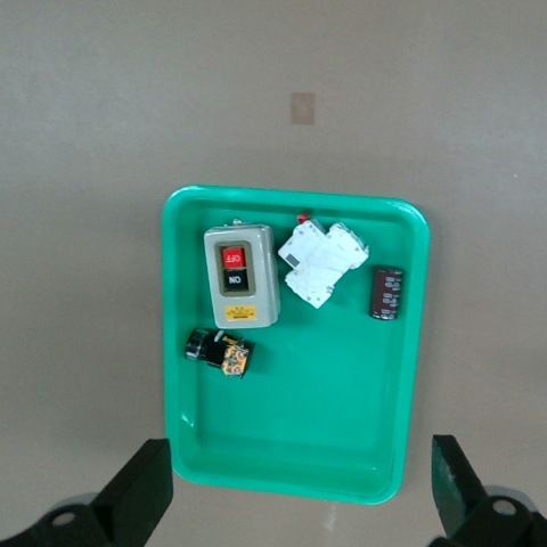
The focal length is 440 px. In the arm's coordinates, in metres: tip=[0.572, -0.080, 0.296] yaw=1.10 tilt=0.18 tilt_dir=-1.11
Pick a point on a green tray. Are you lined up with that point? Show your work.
Green tray: pixel (313, 422)
Spot straight below the gripper: (352, 272)
Gap right in the image ≈ -0.044 m
Gap up in the image ≈ -0.173 m
Image right, in the arm's axes = (cos(yaw), sin(yaw)) = (cos(1.10), sin(1.10)) = (0.454, 0.891)
Image up, in the arm's axes = (-sin(yaw), cos(yaw)) = (-0.891, 0.454)
Move = gap right × image right + gap up × image up = -0.044 × (0.454, 0.891) + (-0.173) × (-0.891, 0.454) = (0.134, -0.118) m
Goal = tip + move = (0.572, -0.080) + (0.134, -0.118) = (0.706, -0.198) m
Length of the move = √(0.134² + (-0.118)²) = 0.179 m
Lined up (within 0.02 m)? 0.179 ≥ 0.02, so no
